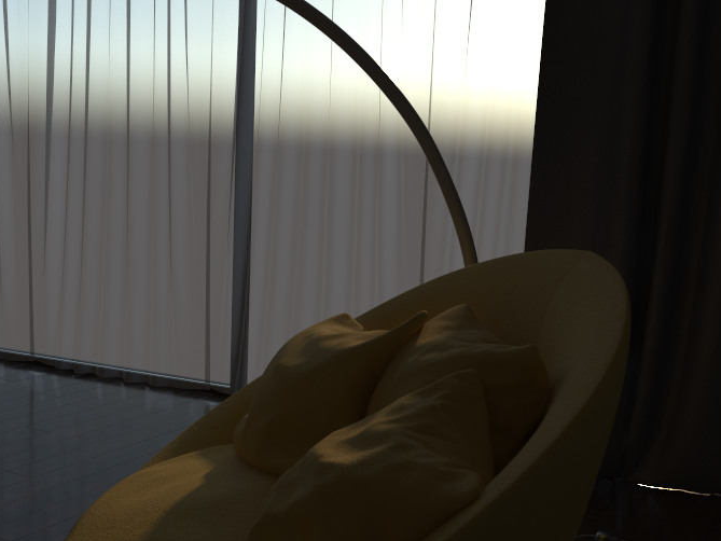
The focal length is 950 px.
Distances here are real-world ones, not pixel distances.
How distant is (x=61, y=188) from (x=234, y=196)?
1.07m

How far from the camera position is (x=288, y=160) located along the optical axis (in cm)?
431

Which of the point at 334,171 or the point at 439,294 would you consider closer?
the point at 439,294

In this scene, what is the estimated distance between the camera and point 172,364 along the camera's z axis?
15.5ft

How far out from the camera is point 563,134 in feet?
11.3

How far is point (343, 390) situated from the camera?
6.92 feet

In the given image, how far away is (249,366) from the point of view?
14.8ft

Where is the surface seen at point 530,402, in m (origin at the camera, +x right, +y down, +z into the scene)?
(0.33, 0.26, 1.84)

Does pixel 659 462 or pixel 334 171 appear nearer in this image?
pixel 659 462

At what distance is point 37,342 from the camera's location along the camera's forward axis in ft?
16.6

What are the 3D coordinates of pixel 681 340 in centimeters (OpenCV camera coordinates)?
(118, 26, 342)

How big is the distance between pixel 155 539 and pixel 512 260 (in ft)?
3.58

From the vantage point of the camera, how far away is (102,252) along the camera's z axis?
485 cm

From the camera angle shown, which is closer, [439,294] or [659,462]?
[439,294]

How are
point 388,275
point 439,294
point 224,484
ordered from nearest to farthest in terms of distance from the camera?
point 224,484 → point 439,294 → point 388,275

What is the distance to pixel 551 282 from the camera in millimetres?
2142

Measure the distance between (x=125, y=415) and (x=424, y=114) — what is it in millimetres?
1864

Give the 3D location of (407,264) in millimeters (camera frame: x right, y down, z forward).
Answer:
(208, -25, 4124)

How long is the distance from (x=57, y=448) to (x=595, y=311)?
8.58ft

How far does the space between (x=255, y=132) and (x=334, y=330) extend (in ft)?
6.81

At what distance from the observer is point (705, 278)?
329cm

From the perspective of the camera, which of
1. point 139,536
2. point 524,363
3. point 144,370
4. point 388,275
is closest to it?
point 524,363

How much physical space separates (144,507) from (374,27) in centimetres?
262
